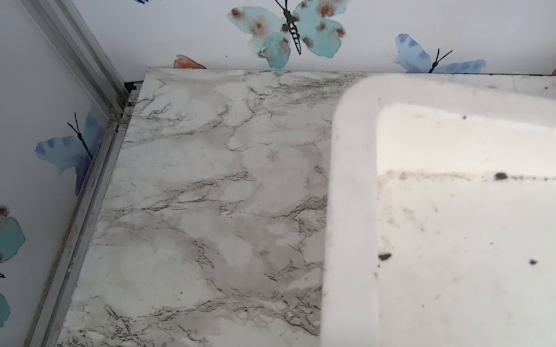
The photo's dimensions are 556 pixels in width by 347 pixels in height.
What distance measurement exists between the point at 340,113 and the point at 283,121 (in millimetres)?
370

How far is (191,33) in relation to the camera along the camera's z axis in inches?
20.18

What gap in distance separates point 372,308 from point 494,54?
1.693ft

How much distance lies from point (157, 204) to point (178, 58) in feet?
0.674

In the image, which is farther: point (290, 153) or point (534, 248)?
point (290, 153)

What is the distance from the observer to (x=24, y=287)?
0.444 m

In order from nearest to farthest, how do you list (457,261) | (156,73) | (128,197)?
(457,261) → (128,197) → (156,73)

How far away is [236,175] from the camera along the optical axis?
44.9cm

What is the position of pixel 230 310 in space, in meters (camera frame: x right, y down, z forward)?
(-0.045, 0.130, 0.362)

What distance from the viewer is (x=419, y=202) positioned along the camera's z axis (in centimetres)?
13.0

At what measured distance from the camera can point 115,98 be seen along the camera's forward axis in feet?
1.881

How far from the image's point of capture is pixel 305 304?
1.161 ft

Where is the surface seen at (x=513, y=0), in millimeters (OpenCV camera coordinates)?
(284, -195, 424)

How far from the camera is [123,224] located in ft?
1.422

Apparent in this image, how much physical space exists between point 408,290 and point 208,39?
1.523 ft

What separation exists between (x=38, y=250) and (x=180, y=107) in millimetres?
229

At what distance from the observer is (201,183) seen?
44.9cm

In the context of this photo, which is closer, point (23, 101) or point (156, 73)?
point (23, 101)

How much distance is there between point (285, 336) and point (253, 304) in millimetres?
45

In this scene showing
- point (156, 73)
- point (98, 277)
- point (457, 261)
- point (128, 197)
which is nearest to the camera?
point (457, 261)

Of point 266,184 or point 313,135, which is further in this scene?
point 313,135

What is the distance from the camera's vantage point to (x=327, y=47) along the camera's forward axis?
505 millimetres

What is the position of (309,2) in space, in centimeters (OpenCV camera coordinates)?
(4.2, -18.7, 46.1)
